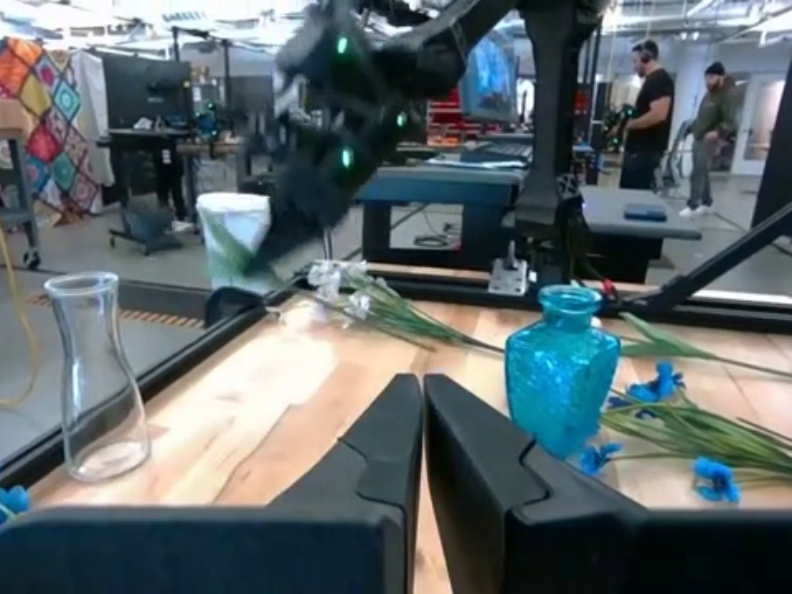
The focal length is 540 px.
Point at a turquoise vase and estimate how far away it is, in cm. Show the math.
Position in the image: (561, 355)
Edge pixels: (505, 352), (609, 384)
Apparent size = √((609 - 505)² + (384 - 352)²) = 109 px
Physical size ≈ 8.2 cm
Depth = focal length × physical size / apparent size = 540 × 8.2 / 109 = 40.6 cm
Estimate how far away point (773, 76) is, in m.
4.535
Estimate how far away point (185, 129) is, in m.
4.396
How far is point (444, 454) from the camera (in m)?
0.086
